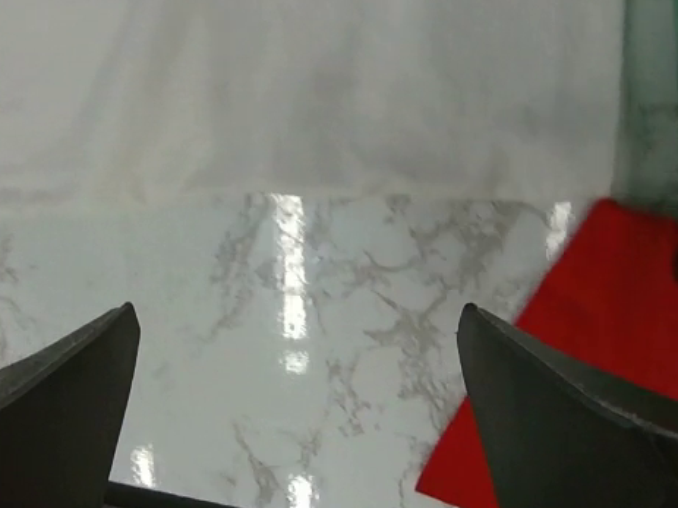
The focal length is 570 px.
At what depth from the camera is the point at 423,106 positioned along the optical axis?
24.1 centimetres

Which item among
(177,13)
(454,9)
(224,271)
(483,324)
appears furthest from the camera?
(224,271)

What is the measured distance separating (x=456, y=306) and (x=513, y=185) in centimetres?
5.9

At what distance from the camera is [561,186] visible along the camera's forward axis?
0.772ft

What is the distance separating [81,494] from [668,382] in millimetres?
215

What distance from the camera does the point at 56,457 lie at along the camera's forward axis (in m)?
0.099

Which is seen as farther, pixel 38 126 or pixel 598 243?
pixel 38 126

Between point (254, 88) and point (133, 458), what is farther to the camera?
point (133, 458)

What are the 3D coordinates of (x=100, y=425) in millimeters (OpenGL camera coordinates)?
(-51, -37, -119)

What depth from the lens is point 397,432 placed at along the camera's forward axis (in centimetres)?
28.3

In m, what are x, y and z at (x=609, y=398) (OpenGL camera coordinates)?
(0.041, -0.022, -0.089)

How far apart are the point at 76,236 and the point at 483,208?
0.211 m

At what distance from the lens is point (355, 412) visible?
0.937ft

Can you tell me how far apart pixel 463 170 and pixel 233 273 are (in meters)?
0.120

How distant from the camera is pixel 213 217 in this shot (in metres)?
0.278

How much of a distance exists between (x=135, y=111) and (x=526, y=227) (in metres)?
0.190

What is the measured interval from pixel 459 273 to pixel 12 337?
26.4cm

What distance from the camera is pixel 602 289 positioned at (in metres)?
0.238

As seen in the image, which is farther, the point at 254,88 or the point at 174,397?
the point at 174,397

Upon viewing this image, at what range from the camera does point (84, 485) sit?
111mm

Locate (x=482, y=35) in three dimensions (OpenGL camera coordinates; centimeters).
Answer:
(5.7, 8.7, -22.8)

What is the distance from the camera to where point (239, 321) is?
0.949 feet

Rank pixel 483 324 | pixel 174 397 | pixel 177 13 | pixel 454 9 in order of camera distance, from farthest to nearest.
pixel 174 397, pixel 177 13, pixel 454 9, pixel 483 324
